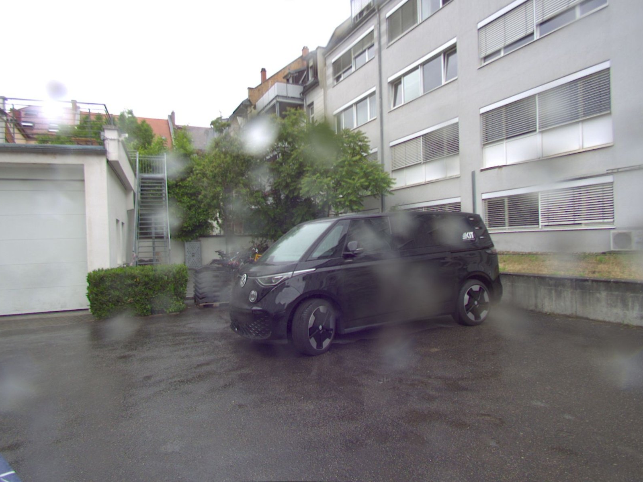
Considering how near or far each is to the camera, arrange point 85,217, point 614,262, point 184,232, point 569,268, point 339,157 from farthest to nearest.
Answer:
point 184,232, point 339,157, point 85,217, point 614,262, point 569,268

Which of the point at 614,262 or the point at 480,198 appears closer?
the point at 614,262

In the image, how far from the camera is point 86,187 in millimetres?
9522

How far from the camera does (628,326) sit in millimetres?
6342

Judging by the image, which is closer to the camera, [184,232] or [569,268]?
[569,268]

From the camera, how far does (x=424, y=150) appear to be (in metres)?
17.9

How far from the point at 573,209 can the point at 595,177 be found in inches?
42.2

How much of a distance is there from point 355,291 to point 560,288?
4.04 m

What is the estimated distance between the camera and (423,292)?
20.1 ft

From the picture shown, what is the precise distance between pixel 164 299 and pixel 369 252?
493 centimetres

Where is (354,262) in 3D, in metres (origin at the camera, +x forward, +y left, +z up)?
(5.73, -0.46, -0.29)

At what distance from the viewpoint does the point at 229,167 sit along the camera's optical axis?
1717cm

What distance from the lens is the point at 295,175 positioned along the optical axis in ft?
58.6

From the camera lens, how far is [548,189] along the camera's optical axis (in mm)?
13223

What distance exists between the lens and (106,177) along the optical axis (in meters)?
9.70

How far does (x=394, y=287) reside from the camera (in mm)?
5856

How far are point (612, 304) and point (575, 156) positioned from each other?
7313 mm

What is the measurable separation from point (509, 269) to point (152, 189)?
17389mm

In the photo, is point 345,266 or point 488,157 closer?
point 345,266

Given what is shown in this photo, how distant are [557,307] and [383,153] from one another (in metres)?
14.0

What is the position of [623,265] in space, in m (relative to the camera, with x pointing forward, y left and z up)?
(8.15, -5.76, -0.45)

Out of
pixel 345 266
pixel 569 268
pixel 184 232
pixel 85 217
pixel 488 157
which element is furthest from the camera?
pixel 184 232

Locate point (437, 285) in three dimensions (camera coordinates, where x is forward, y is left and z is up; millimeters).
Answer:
(6200, -1741, -649)
